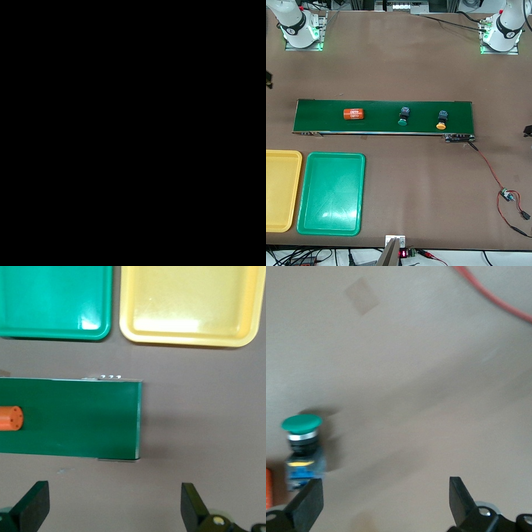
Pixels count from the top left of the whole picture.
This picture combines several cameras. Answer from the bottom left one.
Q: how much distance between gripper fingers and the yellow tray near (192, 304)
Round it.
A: About 16in.
